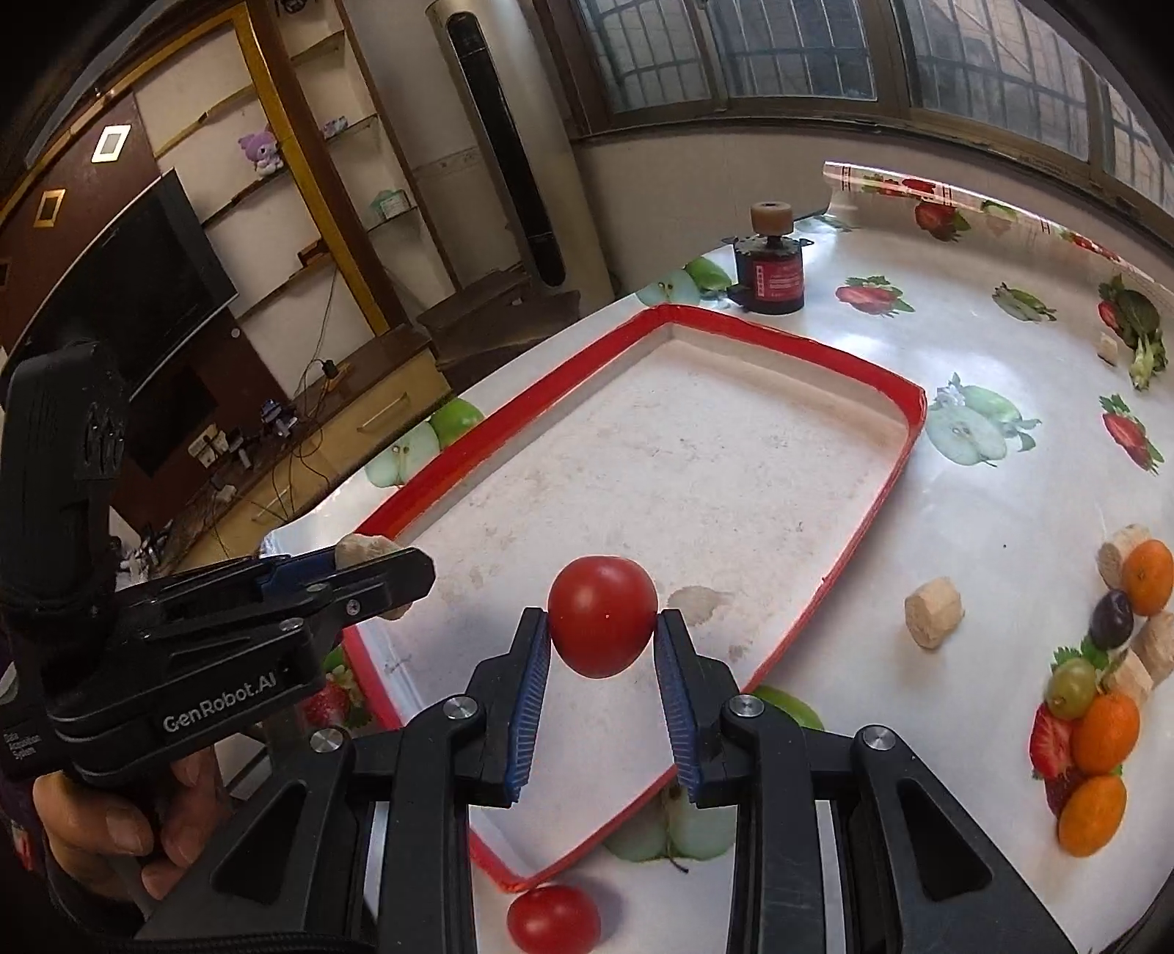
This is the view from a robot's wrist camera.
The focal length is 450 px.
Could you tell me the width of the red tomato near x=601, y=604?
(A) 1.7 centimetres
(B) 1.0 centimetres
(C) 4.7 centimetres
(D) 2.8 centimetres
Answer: (D)
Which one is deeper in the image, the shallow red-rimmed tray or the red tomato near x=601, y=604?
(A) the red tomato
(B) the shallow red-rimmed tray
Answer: (B)
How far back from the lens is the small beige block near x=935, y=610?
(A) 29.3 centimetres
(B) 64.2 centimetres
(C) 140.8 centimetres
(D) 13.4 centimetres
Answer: (D)
